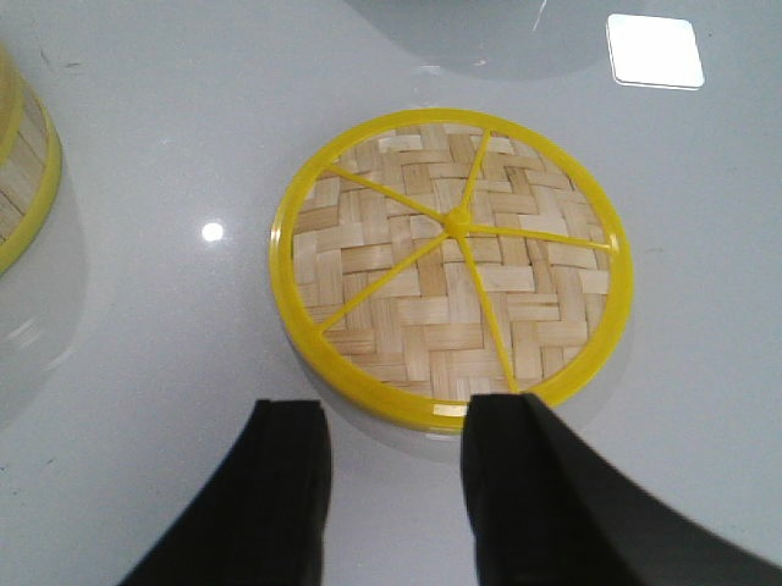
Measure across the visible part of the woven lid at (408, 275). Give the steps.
Real span: about 21.7 cm
Endpoints: (282, 309), (617, 220)
Span in pixels = sqrt((617 - 282)^2 + (309 - 220)^2) = 347 px
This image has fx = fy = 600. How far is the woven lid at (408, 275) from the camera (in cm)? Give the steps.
Distance = focal length * real span / span in pixels = 600 * 21.7 / 347 = 37.5 cm
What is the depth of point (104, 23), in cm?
46.3
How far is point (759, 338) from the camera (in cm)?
37.7
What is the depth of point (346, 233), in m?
0.36
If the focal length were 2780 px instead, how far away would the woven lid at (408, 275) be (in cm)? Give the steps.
Distance = focal length * real span / span in pixels = 2780 * 21.7 / 347 = 173.9 cm
